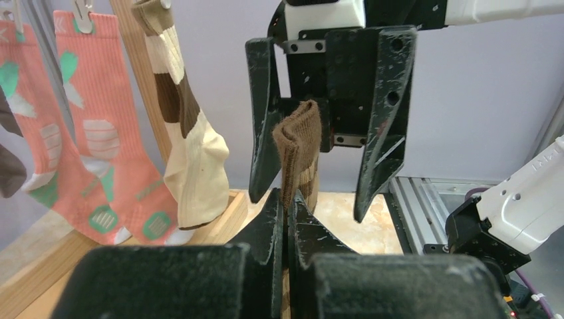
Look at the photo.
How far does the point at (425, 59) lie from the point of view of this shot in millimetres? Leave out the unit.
549
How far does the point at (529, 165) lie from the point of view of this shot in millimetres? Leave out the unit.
314
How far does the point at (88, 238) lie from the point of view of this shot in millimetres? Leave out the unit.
485
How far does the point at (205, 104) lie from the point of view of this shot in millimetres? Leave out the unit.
640
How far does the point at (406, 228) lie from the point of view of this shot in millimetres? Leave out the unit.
549
